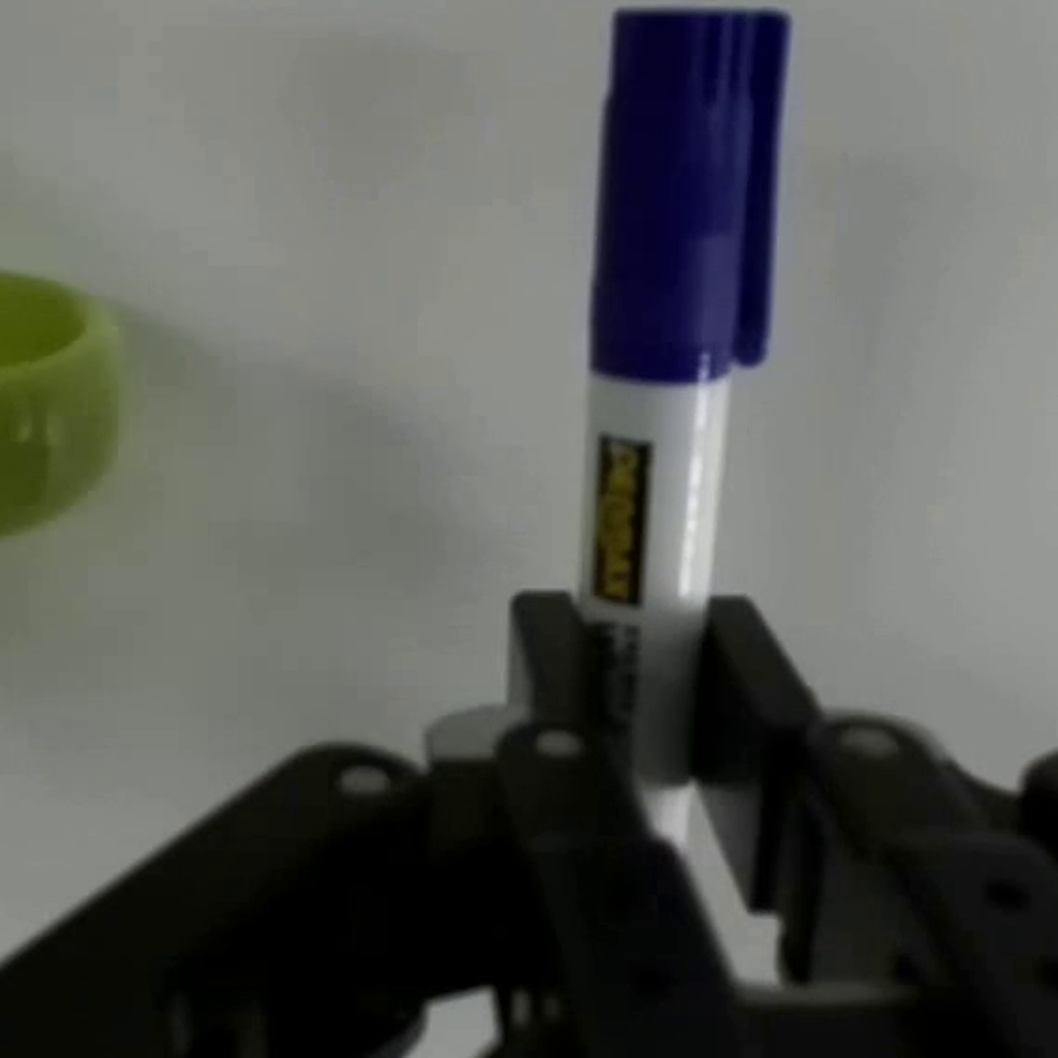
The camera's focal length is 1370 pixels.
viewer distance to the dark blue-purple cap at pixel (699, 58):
5.3 inches.
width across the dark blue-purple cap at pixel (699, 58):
0.8 inches.
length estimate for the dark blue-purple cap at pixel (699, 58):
1.4 inches.
